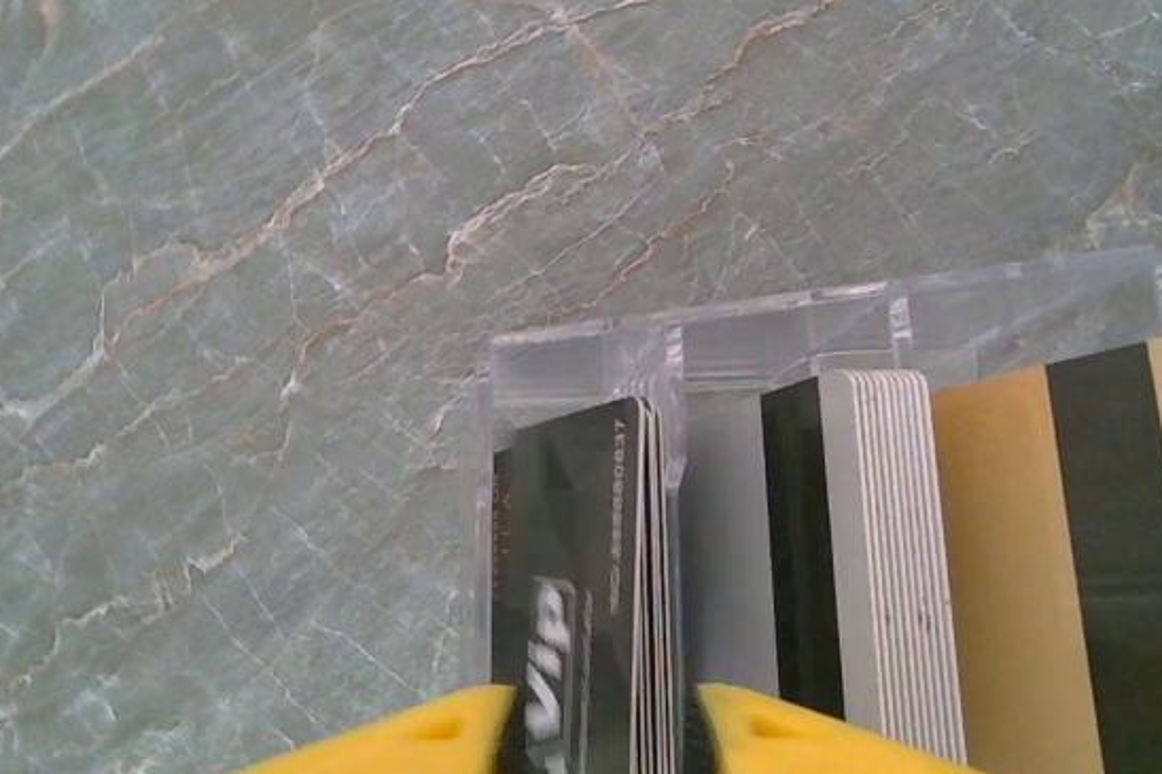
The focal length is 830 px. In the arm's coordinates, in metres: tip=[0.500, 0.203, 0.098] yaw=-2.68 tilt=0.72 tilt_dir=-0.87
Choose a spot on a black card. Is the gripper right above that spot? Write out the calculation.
Black card: at (575, 609)
Going straight down, the gripper lands at: (645, 698)
Gap right in the image ≈ -0.013 m
Gap up in the image ≈ 0.012 m
Image right, in the arm's axes = (cos(yaw), sin(yaw)) = (cos(-2.68), sin(-2.68)) = (-0.895, -0.445)
Image up, in the arm's axes = (-sin(yaw), cos(yaw)) = (0.445, -0.895)
Move = gap right × image right + gap up × image up = -0.013 × (-0.895, -0.445) + 0.012 × (0.445, -0.895) = (0.017, -0.005) m
Goal = tip + move = (0.500, 0.203) + (0.017, -0.005) = (0.517, 0.198) m
Length of the move = √(0.017² + (-0.005)²) = 0.018 m
Lined up (within 0.02 m)? 0.018 < 0.02, so yes
